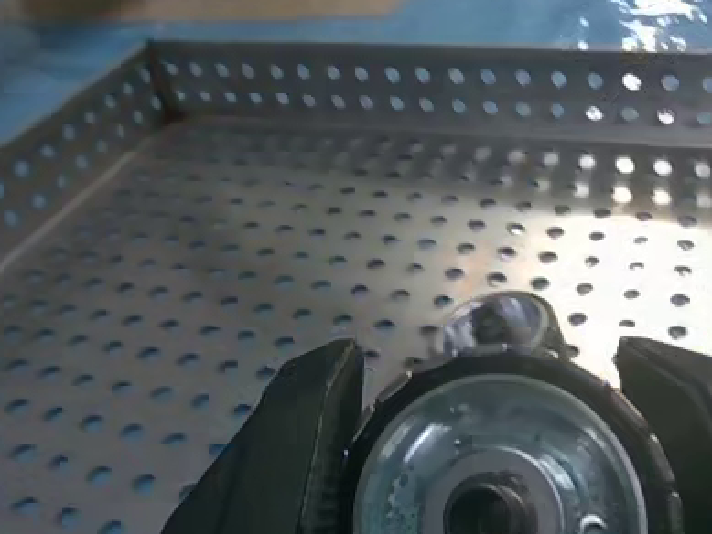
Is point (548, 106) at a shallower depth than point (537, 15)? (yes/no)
yes

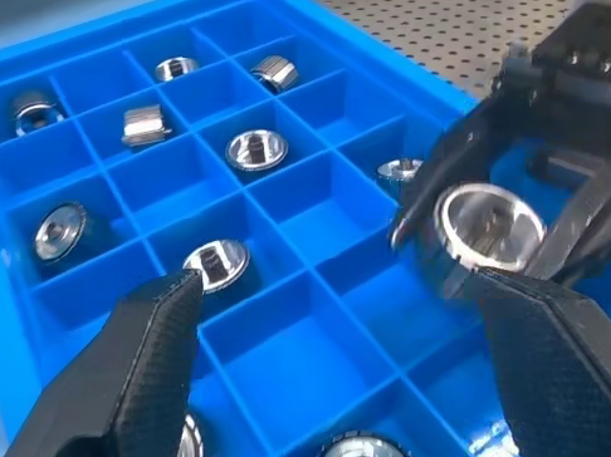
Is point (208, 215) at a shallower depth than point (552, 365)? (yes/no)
no

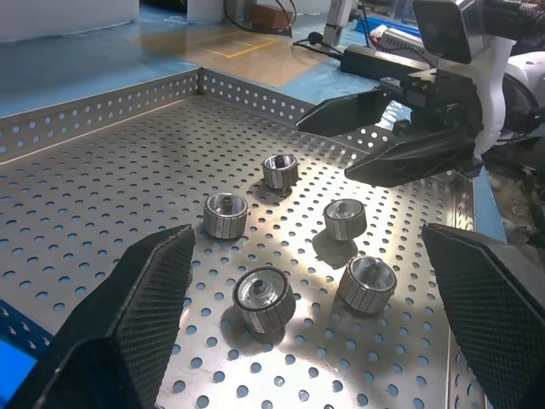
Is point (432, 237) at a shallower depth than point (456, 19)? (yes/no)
yes

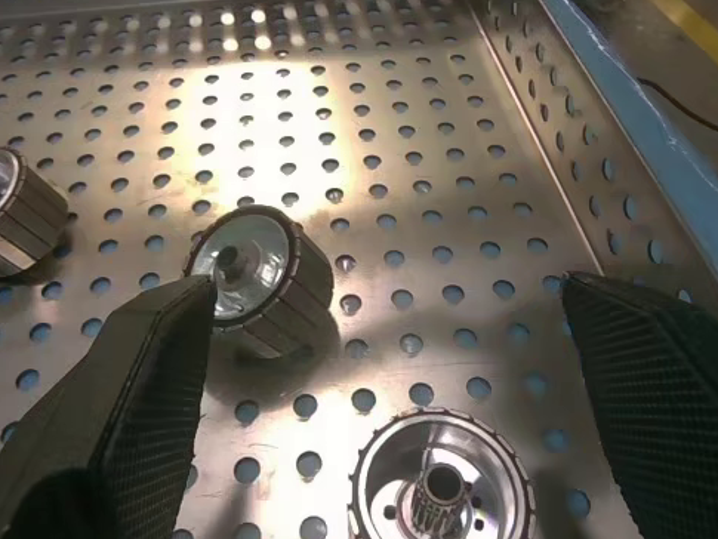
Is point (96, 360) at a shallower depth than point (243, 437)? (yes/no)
yes

